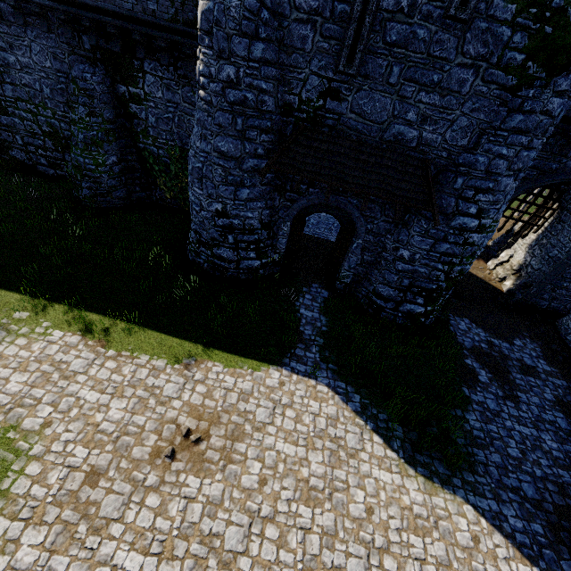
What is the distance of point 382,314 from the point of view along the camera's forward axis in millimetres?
12859

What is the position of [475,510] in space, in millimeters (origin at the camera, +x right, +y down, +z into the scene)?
(5126, 6091, 7719)

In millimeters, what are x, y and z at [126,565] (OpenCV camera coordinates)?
(-3149, 5530, 5645)

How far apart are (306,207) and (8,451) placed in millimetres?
11799

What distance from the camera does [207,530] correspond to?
6254mm

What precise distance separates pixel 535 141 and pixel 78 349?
15.2 metres

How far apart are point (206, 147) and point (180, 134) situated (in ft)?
16.5

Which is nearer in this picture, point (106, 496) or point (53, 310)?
point (106, 496)

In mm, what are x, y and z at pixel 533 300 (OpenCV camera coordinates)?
(14020, 831, 16109)

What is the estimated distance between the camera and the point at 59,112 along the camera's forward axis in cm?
1370

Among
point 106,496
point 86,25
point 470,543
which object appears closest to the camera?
point 106,496

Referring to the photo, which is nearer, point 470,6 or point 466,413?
point 470,6

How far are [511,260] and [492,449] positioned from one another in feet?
43.3

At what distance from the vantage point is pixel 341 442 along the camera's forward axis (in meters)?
8.30

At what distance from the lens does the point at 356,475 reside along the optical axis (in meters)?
7.72

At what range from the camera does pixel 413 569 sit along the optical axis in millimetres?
6484

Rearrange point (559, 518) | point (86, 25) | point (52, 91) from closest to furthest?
point (559, 518)
point (86, 25)
point (52, 91)

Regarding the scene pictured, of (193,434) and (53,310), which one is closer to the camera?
(193,434)

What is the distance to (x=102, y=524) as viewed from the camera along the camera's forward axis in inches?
236

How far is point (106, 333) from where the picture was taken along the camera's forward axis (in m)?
9.23

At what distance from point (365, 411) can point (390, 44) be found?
10.8m

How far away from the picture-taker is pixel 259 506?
6.75 metres

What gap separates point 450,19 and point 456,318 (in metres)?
11.6
